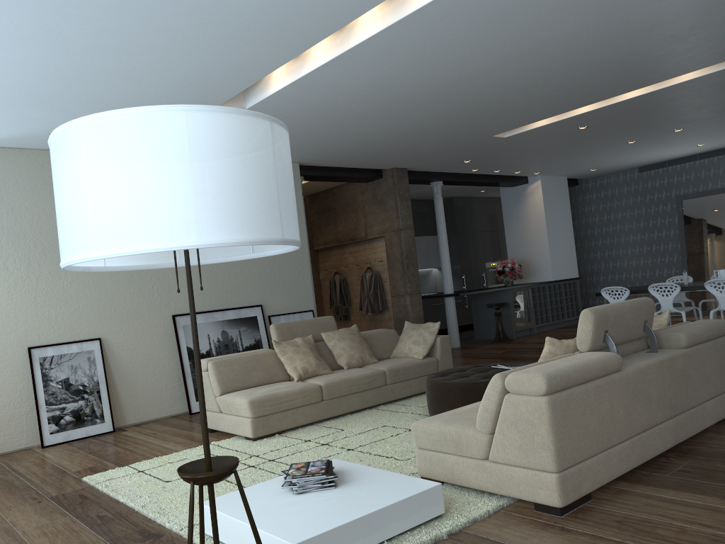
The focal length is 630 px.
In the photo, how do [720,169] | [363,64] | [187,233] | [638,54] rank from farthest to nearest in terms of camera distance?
1. [720,169]
2. [638,54]
3. [363,64]
4. [187,233]

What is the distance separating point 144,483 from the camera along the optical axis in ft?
14.4

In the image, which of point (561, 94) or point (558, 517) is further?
point (561, 94)

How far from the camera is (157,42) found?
4.21 metres

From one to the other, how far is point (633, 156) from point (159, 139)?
11137mm

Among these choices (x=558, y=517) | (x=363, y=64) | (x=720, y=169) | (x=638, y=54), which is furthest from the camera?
(x=720, y=169)

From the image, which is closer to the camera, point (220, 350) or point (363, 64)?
point (363, 64)

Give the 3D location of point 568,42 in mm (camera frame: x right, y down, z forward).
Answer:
(1665, -1854, 5065)

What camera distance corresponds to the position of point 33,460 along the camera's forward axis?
560 centimetres

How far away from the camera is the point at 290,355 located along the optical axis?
20.1ft

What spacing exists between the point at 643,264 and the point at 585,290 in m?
1.41

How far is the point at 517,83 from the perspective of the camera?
238 inches

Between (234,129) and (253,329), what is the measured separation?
6317 mm

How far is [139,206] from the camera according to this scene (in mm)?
1570

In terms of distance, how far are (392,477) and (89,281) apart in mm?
4624

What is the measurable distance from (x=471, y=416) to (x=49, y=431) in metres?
4.51

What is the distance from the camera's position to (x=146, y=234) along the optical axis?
1.57 m

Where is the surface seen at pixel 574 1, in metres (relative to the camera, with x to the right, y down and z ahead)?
(1.45, -1.85, 4.30)

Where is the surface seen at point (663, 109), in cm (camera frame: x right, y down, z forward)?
(374, -201, 779)

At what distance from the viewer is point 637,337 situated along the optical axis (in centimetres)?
407

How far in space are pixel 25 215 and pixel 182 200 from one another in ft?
18.4

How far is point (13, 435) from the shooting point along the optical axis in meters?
6.10

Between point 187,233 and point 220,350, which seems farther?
point 220,350
